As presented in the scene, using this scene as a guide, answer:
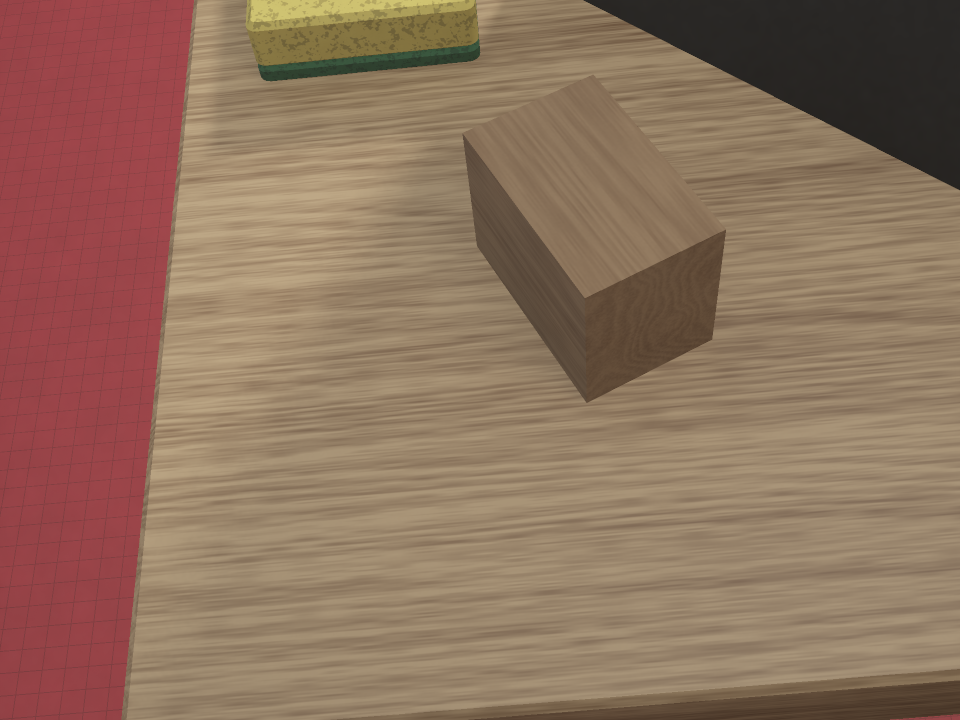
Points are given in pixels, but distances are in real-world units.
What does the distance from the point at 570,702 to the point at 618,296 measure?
0.320 ft

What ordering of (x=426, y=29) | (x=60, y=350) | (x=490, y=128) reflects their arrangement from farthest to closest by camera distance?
(x=60, y=350) → (x=426, y=29) → (x=490, y=128)

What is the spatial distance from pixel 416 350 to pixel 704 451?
85mm

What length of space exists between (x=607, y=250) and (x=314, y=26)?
0.478 feet

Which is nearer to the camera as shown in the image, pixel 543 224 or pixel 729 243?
pixel 543 224

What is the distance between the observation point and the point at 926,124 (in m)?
0.368

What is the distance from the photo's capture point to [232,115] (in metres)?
0.417

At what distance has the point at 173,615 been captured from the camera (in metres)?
0.322

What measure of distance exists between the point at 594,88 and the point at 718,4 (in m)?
0.072

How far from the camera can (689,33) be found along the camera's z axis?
1.343 ft

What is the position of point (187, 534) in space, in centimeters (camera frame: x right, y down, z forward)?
(-7.6, 4.5, 33.4)

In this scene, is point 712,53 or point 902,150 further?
point 712,53

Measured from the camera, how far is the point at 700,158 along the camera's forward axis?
1.283 feet

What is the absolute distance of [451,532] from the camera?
32.8 cm

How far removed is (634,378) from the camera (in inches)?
13.75

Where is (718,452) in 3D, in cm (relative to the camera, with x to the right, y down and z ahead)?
(6.2, 2.4, 33.5)

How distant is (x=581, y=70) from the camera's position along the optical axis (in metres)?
0.416

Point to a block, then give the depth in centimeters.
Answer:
(594, 235), 31.7 centimeters
